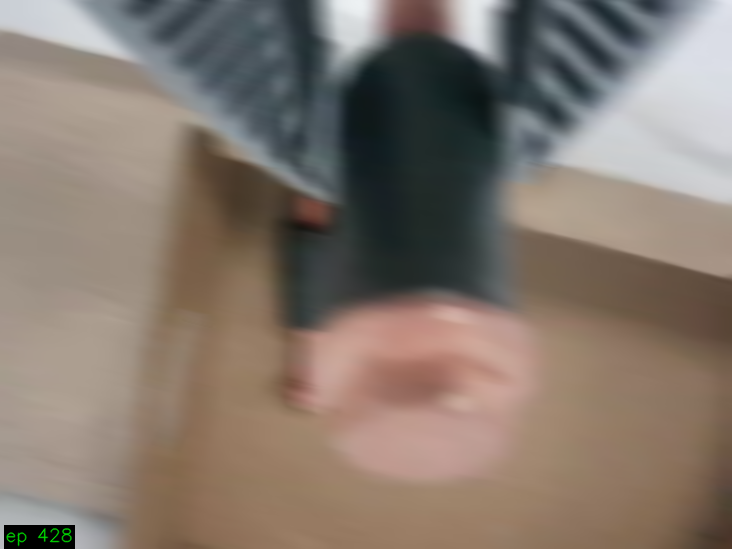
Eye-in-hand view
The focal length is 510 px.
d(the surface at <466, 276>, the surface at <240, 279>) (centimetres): 18.2
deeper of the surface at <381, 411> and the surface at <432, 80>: surface at <432, 80>
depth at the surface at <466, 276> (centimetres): 9.4
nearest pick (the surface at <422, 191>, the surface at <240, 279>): surface at <422, 191>
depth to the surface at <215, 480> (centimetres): 27.2
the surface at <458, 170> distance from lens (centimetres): 10.6
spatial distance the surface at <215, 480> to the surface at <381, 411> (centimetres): 21.7
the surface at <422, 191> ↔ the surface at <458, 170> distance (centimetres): 1.0
